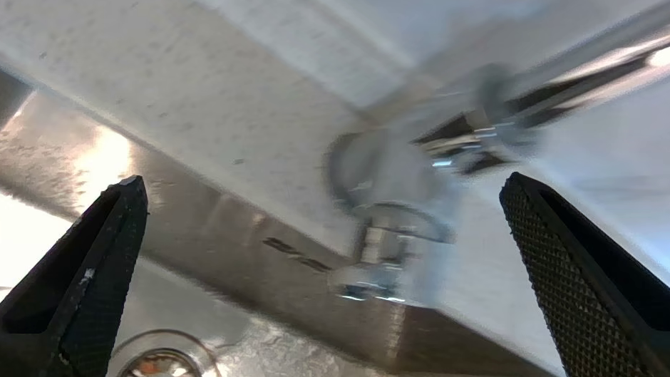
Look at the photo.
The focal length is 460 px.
Comparing pixel (486, 38) and pixel (507, 254), the smaller distance from the camera belongs to pixel (486, 38).
Pixel (51, 77) and pixel (420, 357) differ in depth, and the closer of them is pixel (51, 77).
The distance between the lens and pixel (162, 61) is ten inches.
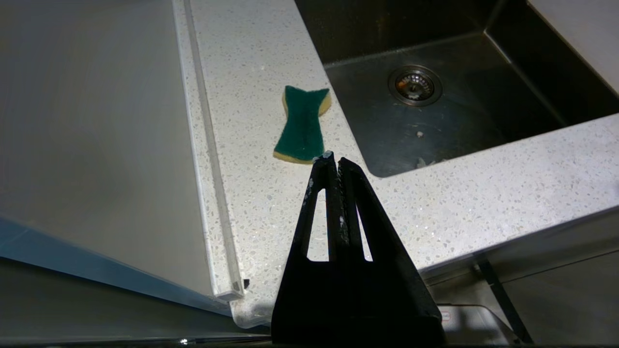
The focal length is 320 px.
Comparing pixel (398, 67) and pixel (285, 84), the smaller distance from the camera belongs to pixel (285, 84).
Pixel (453, 293) and pixel (216, 64) differ in depth, and the closer of them is pixel (216, 64).
The distance between the lens and pixel (427, 175) is thirteen inches.
